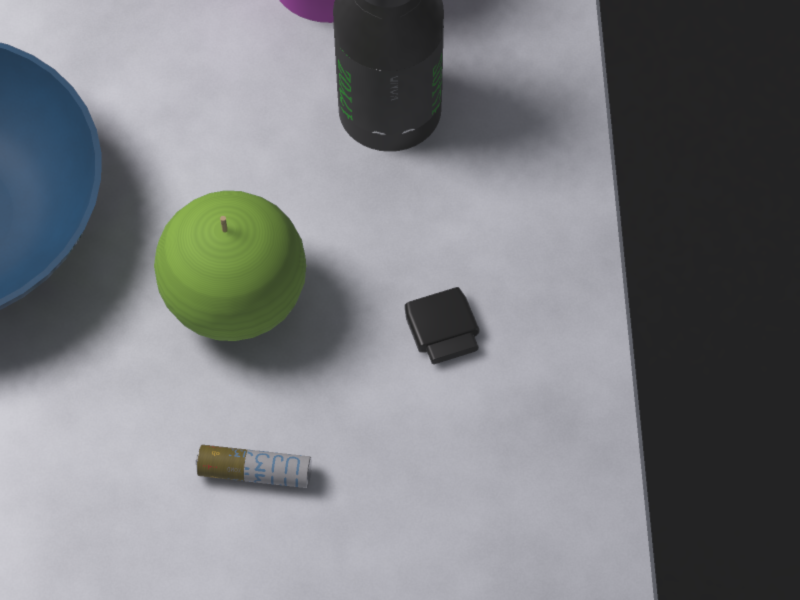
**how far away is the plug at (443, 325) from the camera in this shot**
About 93.7 centimeters.

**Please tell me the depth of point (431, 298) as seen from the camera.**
It's about 94.5 centimeters away.

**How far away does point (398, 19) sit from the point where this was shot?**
Roughly 91.4 centimeters.

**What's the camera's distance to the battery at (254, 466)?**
Around 89.8 centimeters.

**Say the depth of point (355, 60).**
Around 93.5 centimeters.

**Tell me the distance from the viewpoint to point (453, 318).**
That's 93.9 centimeters.

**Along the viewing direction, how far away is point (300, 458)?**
Around 90.0 centimeters.

